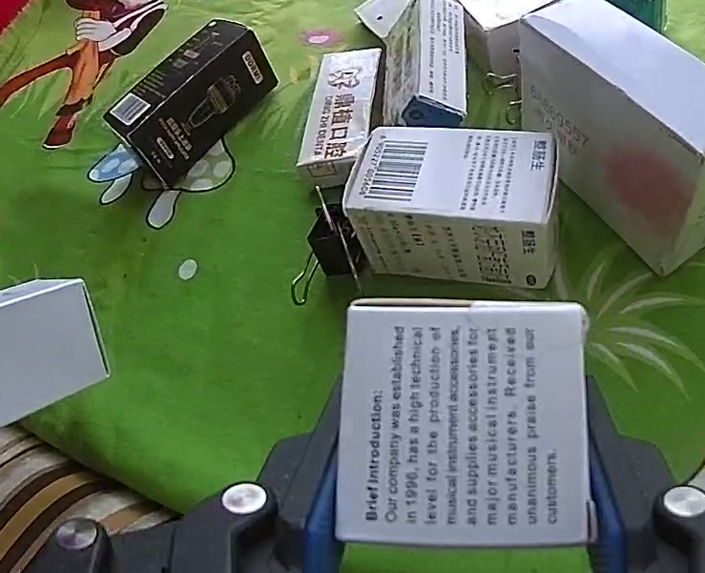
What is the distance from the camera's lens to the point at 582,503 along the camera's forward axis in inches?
3.11

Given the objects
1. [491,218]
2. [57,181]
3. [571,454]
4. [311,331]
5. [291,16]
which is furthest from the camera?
[291,16]

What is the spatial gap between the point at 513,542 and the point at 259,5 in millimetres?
377

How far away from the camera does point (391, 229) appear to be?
196 millimetres

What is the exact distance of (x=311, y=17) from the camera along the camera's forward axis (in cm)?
33.7

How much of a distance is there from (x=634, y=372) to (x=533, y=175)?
0.074 meters

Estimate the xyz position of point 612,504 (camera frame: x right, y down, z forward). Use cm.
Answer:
(3.7, 3.3, 7.7)

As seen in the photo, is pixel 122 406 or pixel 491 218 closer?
pixel 491 218

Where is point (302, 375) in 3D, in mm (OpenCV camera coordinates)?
(-19, 32, 213)

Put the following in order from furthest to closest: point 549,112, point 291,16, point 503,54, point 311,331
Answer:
1. point 291,16
2. point 503,54
3. point 311,331
4. point 549,112

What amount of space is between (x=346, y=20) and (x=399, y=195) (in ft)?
0.616

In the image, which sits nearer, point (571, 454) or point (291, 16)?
point (571, 454)

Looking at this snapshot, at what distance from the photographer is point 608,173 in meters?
0.185

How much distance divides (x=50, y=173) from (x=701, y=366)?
0.353 m

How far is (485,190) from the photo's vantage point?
183mm

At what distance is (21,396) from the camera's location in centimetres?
17.5

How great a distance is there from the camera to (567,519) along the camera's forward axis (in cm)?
7.9

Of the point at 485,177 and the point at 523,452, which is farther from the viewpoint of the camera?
the point at 485,177

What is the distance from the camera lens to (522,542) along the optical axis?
0.258ft

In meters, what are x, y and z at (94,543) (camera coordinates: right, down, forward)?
(-0.039, 0.038, 0.074)

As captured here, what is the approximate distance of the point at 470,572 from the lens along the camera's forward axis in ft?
0.526

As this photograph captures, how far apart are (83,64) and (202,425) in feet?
1.030

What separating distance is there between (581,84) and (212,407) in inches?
6.90
